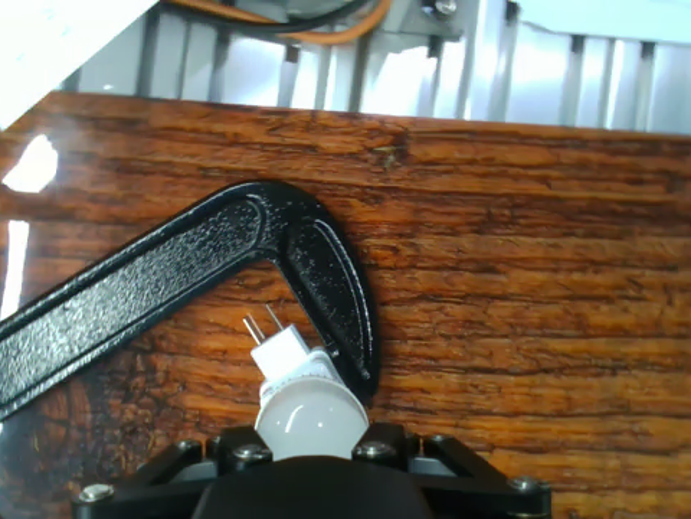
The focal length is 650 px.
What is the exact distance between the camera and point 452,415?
373 millimetres

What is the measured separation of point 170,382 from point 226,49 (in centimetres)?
19.0

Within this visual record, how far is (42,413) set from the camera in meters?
0.36

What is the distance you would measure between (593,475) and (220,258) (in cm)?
24.3

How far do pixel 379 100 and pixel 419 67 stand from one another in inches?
1.16

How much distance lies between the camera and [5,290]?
1.181ft

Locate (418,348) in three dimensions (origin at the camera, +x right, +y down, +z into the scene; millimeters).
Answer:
(41, 50, 371)

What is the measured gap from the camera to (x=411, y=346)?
37.1 cm

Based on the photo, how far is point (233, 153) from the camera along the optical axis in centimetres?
36.5

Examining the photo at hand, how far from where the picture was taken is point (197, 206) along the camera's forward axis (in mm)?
355

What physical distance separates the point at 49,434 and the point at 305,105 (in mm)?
234

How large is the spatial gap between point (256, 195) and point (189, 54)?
90mm

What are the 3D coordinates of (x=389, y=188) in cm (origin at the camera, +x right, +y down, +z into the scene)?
(2.5, -4.0, 36.9)

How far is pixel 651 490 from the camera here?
1.241 feet

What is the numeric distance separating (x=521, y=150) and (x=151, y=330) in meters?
0.23

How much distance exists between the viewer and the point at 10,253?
360mm

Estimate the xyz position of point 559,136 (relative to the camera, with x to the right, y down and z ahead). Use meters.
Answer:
(0.121, -0.070, 0.373)

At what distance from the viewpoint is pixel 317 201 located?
356 millimetres
